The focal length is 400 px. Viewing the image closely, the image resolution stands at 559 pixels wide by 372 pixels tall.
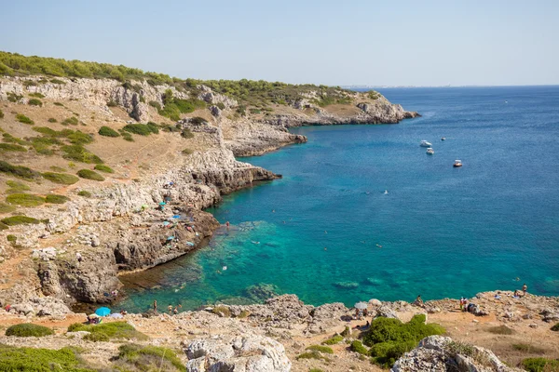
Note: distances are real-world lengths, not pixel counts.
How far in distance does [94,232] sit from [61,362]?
27.3 meters

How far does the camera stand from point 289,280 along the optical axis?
38.3 meters

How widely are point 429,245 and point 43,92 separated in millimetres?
65997

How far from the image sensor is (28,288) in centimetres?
3027

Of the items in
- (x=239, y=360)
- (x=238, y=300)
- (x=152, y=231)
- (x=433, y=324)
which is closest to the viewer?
(x=239, y=360)

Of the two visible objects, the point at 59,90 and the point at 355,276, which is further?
the point at 59,90

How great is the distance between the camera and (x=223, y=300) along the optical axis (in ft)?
113

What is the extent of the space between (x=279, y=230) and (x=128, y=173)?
2242 cm

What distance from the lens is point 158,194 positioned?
174 feet

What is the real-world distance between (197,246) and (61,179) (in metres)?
17.6

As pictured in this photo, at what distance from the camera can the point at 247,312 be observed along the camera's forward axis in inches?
1229

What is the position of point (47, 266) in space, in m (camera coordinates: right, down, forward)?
(-18.91, 6.58, 32.41)

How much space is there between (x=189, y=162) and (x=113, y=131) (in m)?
14.0

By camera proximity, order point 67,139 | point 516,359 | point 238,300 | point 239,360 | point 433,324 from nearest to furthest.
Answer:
1. point 239,360
2. point 516,359
3. point 433,324
4. point 238,300
5. point 67,139

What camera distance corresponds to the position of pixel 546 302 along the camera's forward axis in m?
31.8

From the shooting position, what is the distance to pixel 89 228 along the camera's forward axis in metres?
39.6

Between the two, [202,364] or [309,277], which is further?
[309,277]

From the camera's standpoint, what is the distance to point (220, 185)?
66938 mm

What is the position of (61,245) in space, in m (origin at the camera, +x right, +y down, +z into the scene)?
(-19.52, 5.31, 35.59)

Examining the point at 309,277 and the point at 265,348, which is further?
the point at 309,277

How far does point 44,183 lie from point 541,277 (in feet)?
172

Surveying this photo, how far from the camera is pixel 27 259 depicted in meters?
32.5

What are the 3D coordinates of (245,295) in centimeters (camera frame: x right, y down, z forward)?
(-305, 982, 3559)
